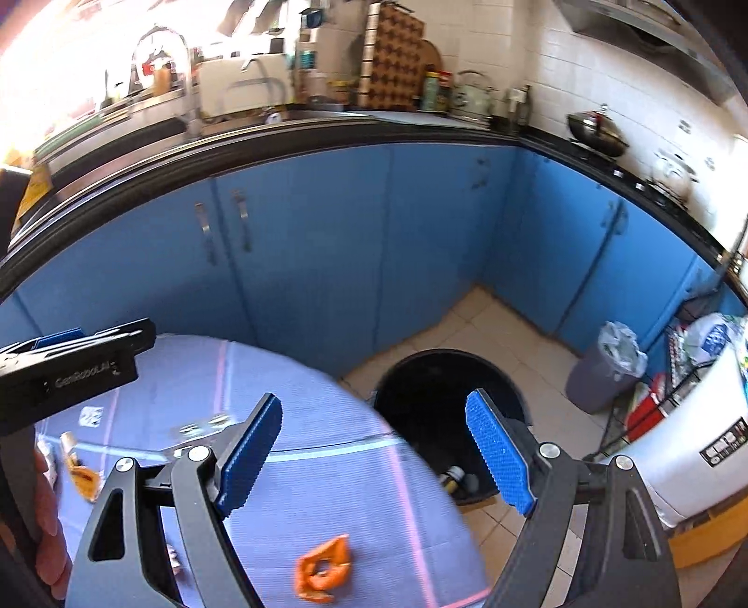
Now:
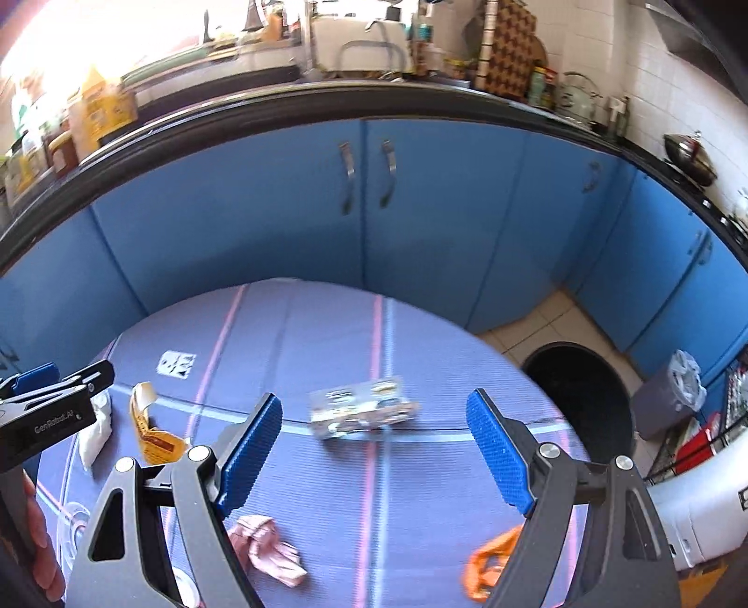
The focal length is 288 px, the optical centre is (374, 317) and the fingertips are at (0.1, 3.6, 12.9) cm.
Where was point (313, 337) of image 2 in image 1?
[175, 384]
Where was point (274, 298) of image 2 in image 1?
[151, 355]
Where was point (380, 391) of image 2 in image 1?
[217, 423]
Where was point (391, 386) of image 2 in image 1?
[225, 418]
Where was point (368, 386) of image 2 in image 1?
[208, 419]
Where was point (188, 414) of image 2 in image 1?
[100, 453]
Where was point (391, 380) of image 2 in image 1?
[225, 413]
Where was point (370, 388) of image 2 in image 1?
[210, 422]
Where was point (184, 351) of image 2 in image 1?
[95, 405]
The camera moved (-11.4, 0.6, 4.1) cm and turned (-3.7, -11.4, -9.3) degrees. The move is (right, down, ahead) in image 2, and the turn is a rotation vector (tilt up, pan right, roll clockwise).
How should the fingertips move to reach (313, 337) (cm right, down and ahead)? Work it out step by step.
Same point in image 1: (175, 384)
Lens distortion: too large to triangulate
Depth by eye ≈ 25.4 cm
Right of the camera = (x − centre x) × depth ÷ focal length = (313 − 374) × 25.4 ÷ 288 = -5.4 cm
Down from the camera = (y − centre y) × depth ÷ focal length = (337 − 317) × 25.4 ÷ 288 = 1.8 cm
From the fingertips = (right, down, depth) − fingertips = (-5.4, 1.8, 25.4) − (0.1, 3.6, 12.9) = (-5.5, -1.8, 12.5) cm
Between the fingers? no
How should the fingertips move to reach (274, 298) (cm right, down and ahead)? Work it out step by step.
Same point in image 1: (151, 355)
Lens distortion: too large to triangulate
Depth by eye ≈ 28.4 cm
Right of the camera ≈ -10.3 cm
Down from the camera ≈ -2.0 cm
From the fingertips = (right, down, depth) − fingertips = (-10.3, -2.0, 28.4) − (0.1, 3.6, 12.9) = (-10.4, -5.6, 15.5) cm
Between the fingers? no
